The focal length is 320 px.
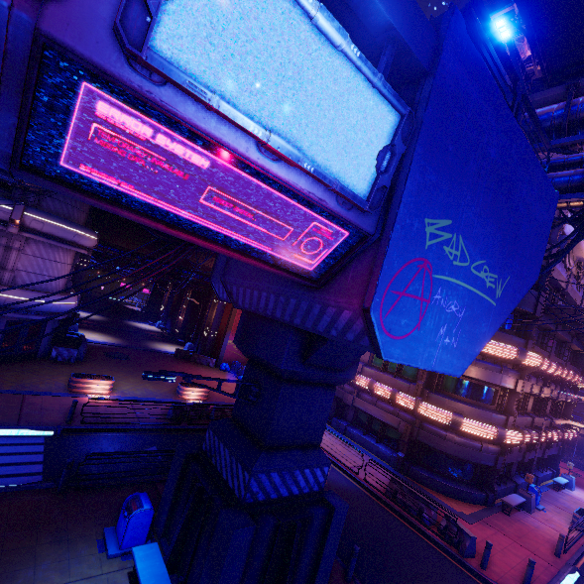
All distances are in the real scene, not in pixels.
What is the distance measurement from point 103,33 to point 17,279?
2125 centimetres

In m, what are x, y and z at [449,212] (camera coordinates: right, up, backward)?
(3.10, 1.56, -6.30)

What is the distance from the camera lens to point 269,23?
3436 mm

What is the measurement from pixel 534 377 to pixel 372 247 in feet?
75.0

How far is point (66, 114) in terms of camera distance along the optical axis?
323cm

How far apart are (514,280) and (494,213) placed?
235 centimetres

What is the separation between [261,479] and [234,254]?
6186 millimetres

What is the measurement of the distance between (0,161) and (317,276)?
4631 millimetres

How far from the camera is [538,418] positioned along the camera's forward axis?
2308cm

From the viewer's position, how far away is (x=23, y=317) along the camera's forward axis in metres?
18.5

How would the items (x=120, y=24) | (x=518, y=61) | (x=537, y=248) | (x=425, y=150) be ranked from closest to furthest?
(x=120, y=24) < (x=425, y=150) < (x=537, y=248) < (x=518, y=61)

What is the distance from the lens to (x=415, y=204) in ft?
18.4

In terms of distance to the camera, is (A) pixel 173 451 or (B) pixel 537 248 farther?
(A) pixel 173 451

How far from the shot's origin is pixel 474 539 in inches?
514

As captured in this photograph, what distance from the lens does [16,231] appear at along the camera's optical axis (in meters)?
17.5

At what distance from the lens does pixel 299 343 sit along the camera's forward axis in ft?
27.1

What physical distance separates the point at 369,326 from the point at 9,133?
5181 millimetres

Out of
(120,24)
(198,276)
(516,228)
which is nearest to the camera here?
(120,24)

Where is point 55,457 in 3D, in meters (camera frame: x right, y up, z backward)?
(-9.17, -6.41, -12.05)

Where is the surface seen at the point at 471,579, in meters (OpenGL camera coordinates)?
(6.90, -11.06, -12.00)

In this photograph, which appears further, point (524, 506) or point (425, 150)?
point (524, 506)

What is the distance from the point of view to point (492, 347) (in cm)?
1820

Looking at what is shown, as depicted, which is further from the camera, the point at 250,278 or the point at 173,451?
the point at 173,451
